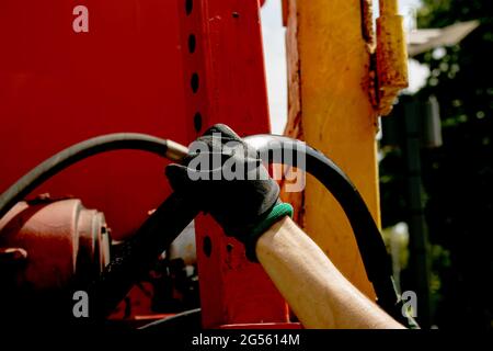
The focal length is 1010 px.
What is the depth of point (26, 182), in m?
1.406
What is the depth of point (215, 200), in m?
1.269
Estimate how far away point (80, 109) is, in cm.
185.1
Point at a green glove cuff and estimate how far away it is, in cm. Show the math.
Pixel: (265, 226)
Endpoints: (247, 257), (286, 203)
Apparent size = √((286 - 247)² + (257 - 203)²) = 67 px
Real size ≈ 8.4 cm
Distance = focal length × real size / apparent size = 1010 × 8.4 / 67 = 126.6 cm
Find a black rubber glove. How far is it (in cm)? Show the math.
Pixel: (230, 185)
Endpoints: (193, 143), (267, 228)
Apparent size = √((267 - 193)² + (228 - 143)²) = 113 px
Real size ≈ 14.2 cm
Distance = focal length × real size / apparent size = 1010 × 14.2 / 113 = 126.9 cm
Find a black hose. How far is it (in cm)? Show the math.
Pixel: (346, 201)
Endpoints: (274, 135), (401, 317)
Apparent size = √((401 - 274)² + (317 - 135)²) = 222 px
Real size ≈ 33.3 cm
Distance = focal length × real size / apparent size = 1010 × 33.3 / 222 = 151.5 cm
